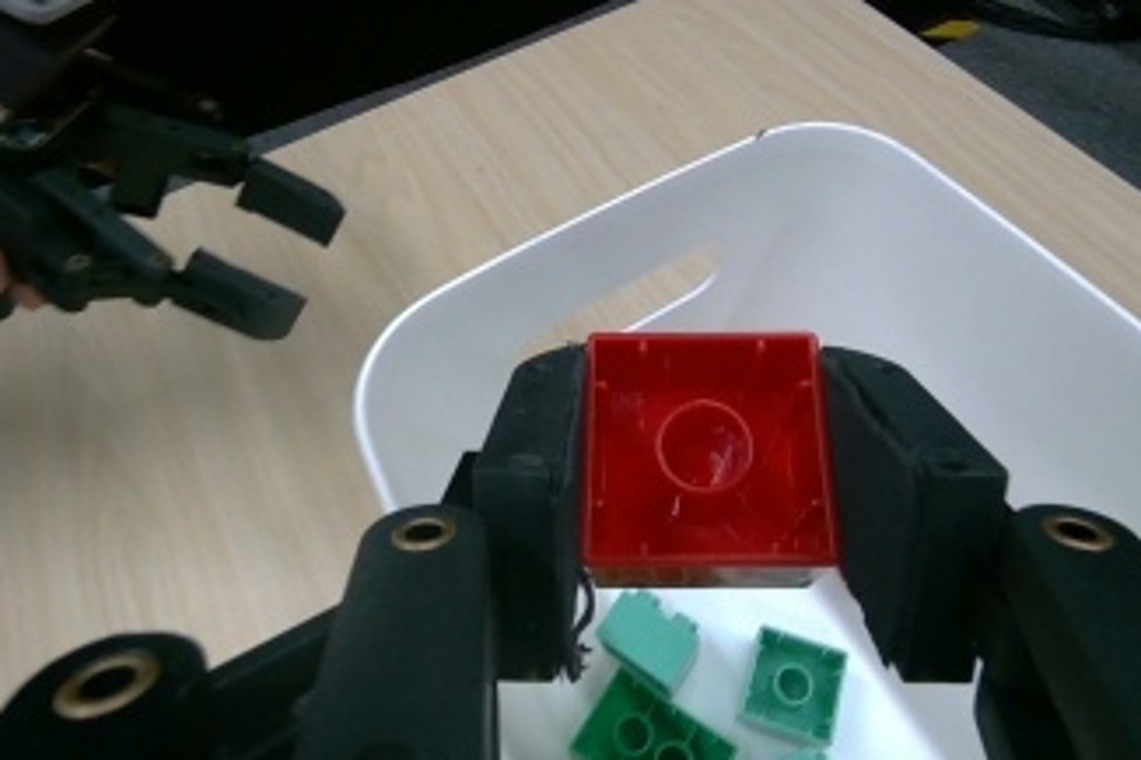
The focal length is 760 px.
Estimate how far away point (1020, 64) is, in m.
1.49
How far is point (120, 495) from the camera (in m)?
0.34
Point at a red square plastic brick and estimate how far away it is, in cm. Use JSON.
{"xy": [705, 506], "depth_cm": 9.6}
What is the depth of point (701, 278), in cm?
39.3
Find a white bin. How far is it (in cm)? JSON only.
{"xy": [862, 253], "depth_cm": 26.5}
